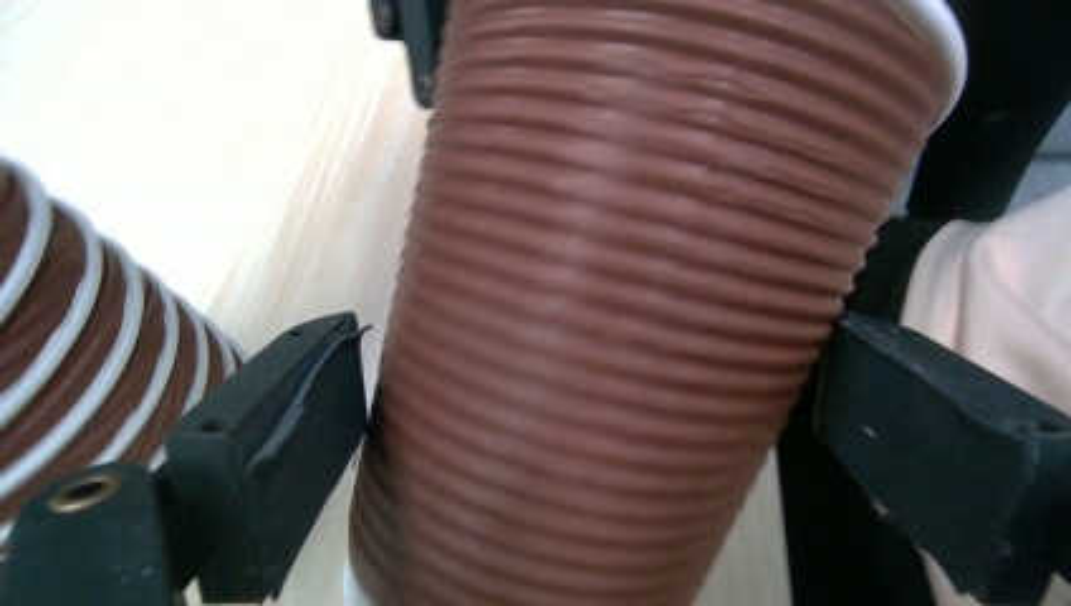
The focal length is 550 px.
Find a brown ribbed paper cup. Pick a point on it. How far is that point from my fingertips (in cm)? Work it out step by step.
Where the fingertips would meet: at (582, 339), depth ≈ 11.4 cm
Brown ribbed paper cup: at (632, 314), depth ≈ 6.5 cm
Forward = object depth - fingertip depth = 6.5 - 11.4 = -4.9 cm
Right of the fingertips ≈ 0.2 cm
Down from the fingertips ≈ -0.6 cm
Distance = √(forward² + right² + down²) = √((-4.9)² + 0.2² + (-0.6)²) = 4.9 cm
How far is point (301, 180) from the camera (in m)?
0.276
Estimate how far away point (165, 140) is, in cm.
30.3
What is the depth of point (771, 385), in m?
0.076
